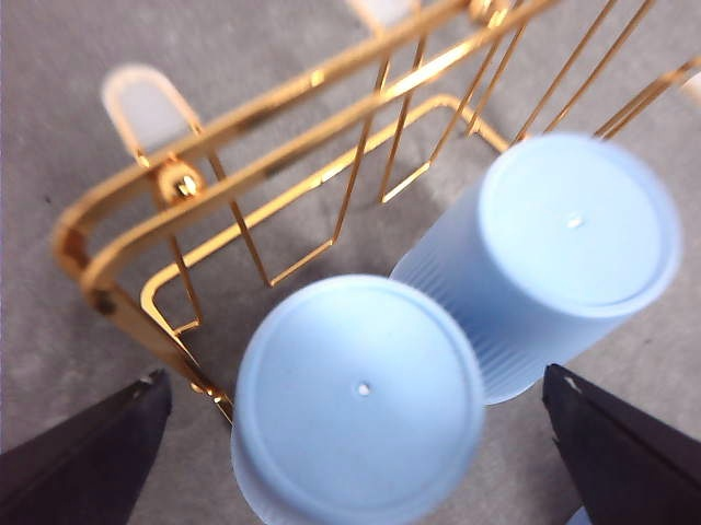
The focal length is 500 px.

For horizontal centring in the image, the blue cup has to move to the left.
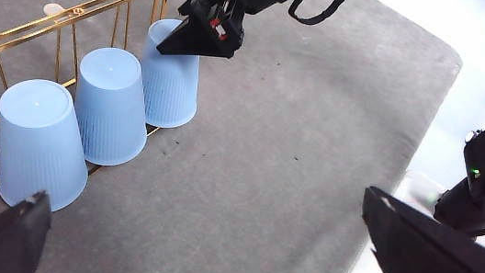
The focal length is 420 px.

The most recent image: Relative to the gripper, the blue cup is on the left.
